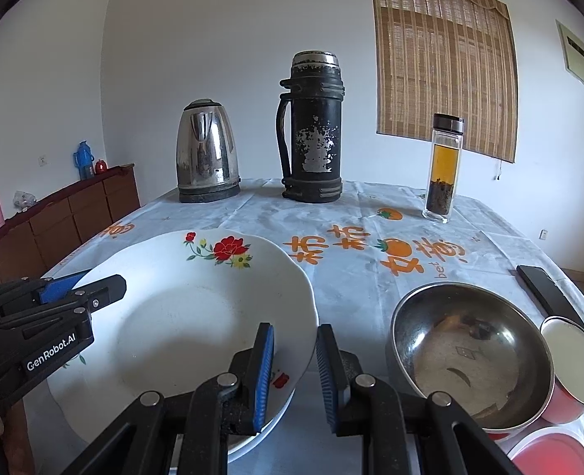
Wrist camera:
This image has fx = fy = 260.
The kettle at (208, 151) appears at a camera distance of 548 millimeters.
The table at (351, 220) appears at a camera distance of 445 millimeters.
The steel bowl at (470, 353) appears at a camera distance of 139 millimeters.
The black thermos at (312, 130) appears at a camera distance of 480 millimeters.
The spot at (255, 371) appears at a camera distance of 78 millimeters.
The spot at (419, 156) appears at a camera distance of 1610 millimeters.
